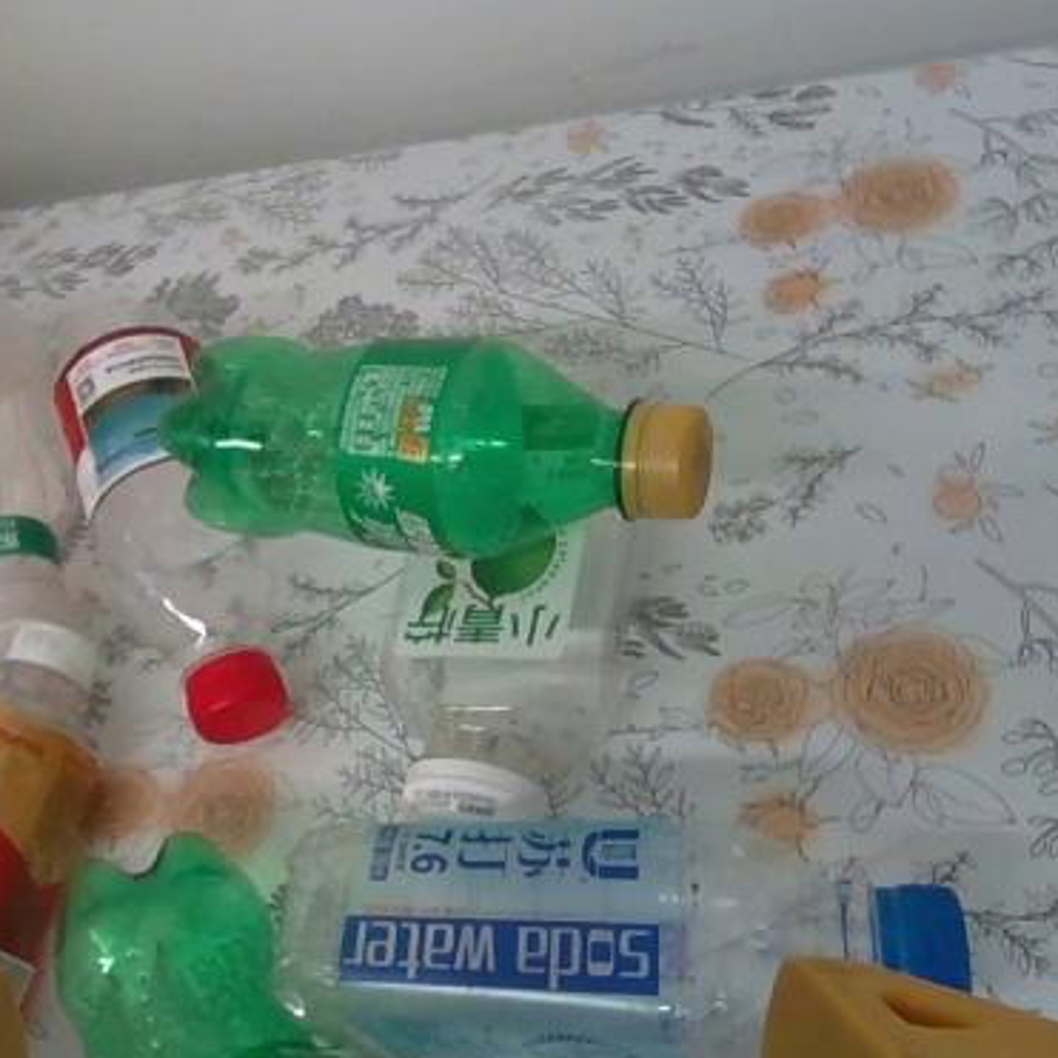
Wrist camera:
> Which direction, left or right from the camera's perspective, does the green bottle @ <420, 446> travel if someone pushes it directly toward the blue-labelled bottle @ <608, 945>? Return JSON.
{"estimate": "right"}
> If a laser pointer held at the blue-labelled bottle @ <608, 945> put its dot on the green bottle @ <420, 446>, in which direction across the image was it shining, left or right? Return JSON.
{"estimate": "left"}
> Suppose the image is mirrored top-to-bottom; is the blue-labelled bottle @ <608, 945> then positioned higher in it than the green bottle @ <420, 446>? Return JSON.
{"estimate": "yes"}
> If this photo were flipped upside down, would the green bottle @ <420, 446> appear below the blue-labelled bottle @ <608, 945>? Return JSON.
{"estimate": "yes"}
